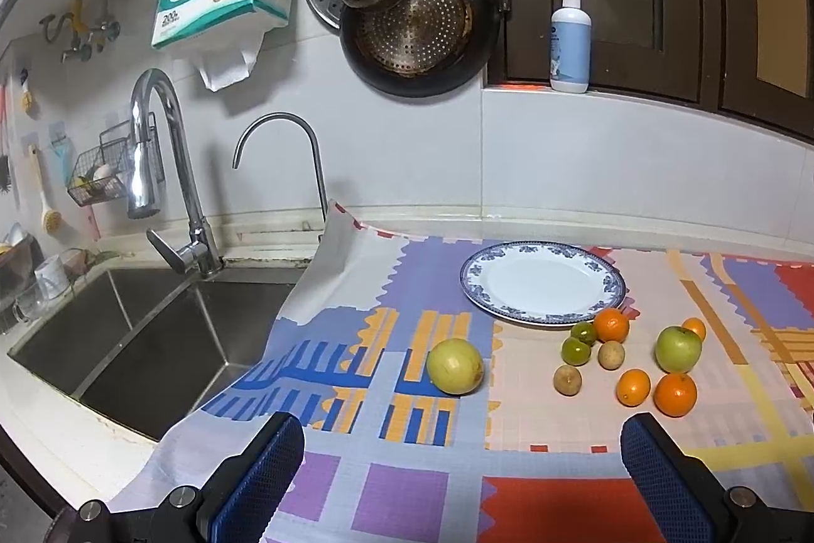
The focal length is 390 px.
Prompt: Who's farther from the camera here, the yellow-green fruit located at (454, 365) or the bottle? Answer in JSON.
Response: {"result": "bottle"}

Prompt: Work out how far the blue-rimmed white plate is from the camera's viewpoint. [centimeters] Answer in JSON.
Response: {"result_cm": 50.5}

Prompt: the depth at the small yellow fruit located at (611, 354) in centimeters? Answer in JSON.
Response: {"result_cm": 35.6}

